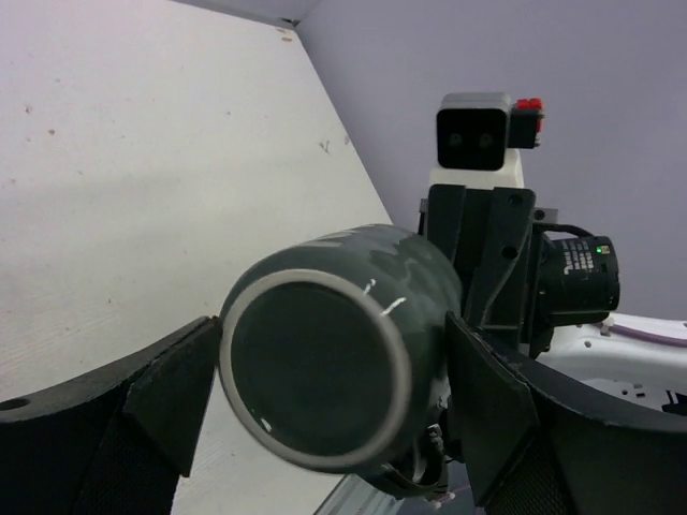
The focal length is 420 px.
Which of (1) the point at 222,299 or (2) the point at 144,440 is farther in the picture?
(1) the point at 222,299

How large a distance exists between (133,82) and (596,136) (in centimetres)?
67.4

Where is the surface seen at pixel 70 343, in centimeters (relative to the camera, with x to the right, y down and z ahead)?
(-24.4, 7.2, 36.1)

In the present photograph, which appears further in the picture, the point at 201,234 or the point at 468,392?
the point at 201,234

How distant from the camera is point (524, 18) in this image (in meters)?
0.669

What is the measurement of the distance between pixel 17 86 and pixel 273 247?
0.318 meters

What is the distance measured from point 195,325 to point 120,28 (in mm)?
573

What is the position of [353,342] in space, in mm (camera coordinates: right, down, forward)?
(1, 22, 114)

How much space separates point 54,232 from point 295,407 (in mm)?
373

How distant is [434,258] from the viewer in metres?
0.154

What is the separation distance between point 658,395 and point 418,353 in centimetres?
43.9

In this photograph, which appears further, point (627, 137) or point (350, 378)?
point (627, 137)

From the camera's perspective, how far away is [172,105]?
53.8 centimetres

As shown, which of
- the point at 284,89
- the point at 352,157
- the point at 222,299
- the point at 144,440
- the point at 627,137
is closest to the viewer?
the point at 144,440

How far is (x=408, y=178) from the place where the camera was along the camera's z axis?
85.1 cm

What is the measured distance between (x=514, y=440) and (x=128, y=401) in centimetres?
6.3

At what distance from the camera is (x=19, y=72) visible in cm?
41.3

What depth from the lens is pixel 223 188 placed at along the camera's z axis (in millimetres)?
550

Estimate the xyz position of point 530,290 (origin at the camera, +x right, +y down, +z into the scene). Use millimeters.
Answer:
(98, 16, 227)

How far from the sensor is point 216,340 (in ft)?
0.387

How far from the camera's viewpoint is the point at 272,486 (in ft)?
1.473

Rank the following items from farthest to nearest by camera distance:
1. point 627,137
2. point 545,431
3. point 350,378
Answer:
1. point 627,137
2. point 350,378
3. point 545,431

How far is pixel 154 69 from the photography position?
1.766ft
